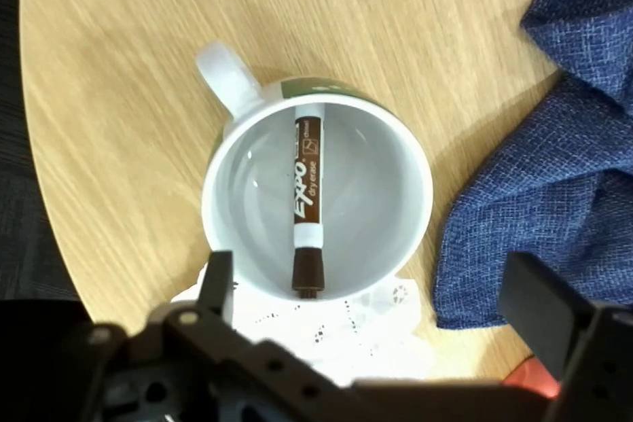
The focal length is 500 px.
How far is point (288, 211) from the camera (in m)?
0.324
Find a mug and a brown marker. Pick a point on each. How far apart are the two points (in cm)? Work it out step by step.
Mug: at (378, 199), depth ≈ 30.8 cm
Brown marker: at (309, 278), depth ≈ 25.9 cm
Offset in the image plane ≈ 6.3 cm
Depth offset = 30.8 − 25.9 = 4.9 cm
Total distance = √(offset in the image plane² + depth offset²) = √(6.3² + 4.9²) = 8.0 cm
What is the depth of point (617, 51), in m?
0.286
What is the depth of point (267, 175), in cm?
31.7
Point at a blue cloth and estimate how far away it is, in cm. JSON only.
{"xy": [583, 194], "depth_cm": 34.5}
